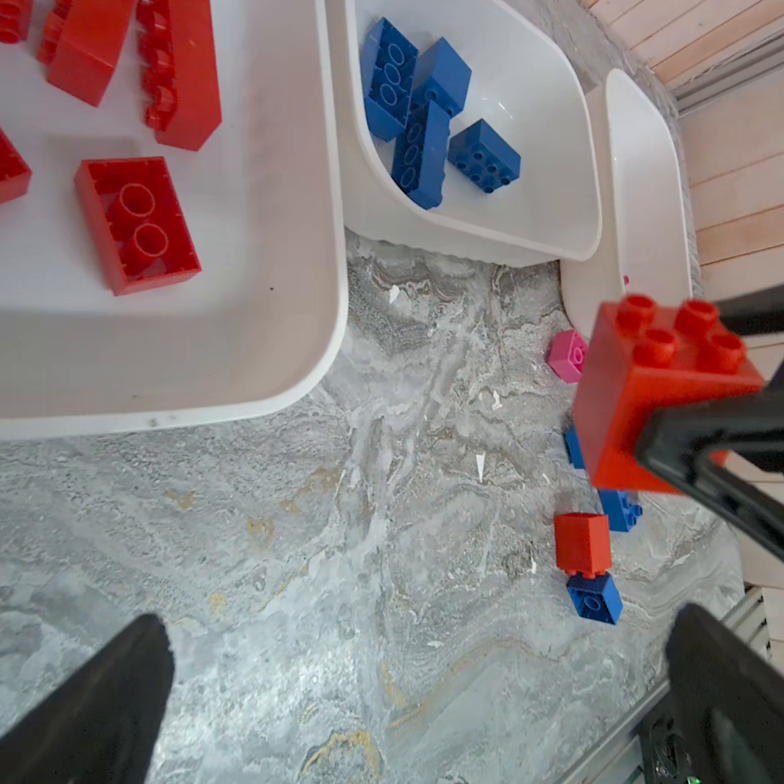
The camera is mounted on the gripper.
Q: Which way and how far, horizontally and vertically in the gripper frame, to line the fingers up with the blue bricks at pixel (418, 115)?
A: right: 0.5 cm, up: 6.6 cm
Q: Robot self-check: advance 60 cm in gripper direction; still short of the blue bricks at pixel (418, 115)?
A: no
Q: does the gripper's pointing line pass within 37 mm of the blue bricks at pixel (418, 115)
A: no
